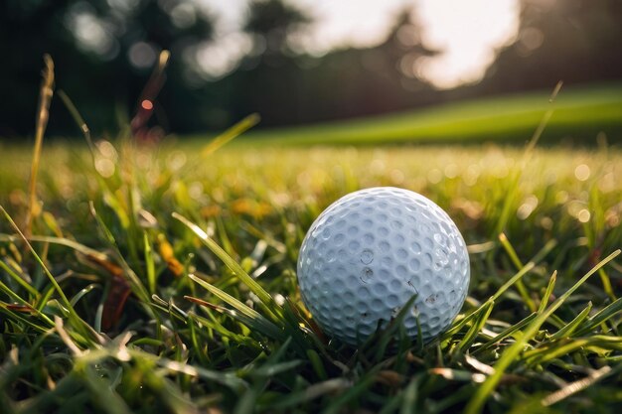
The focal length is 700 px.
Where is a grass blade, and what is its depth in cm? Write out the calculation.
Position in the image: (234, 268)
Edge pixels: (173, 212), (281, 315)
Size in the image = √((281 − 173)² + (315 − 212)²) = 149 px
True size ≈ 3.7 cm
Distance from the camera = focal length × true size ÷ size in the image = 700 × 3.7 ÷ 149 = 17.4 cm
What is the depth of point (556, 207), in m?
0.287
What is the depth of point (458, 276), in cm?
18.1
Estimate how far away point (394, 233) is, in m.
0.178
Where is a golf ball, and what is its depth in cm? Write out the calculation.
Position in the image: (384, 264)
Edge pixels: (298, 270), (467, 258)
Size in the image = √((467 − 298)² + (270 − 258)²) = 169 px
True size ≈ 4.3 cm
Distance from the camera = focal length × true size ÷ size in the image = 700 × 4.3 ÷ 169 = 17.8 cm
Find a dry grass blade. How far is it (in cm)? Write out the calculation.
Position in the image: (38, 140)
Edge pixels: (28, 235), (48, 55)
Size in the image = √((48 − 28)² + (235 − 55)²) = 181 px
True size ≈ 5.4 cm
Distance from the camera = focal length × true size ÷ size in the image = 700 × 5.4 ÷ 181 = 20.9 cm
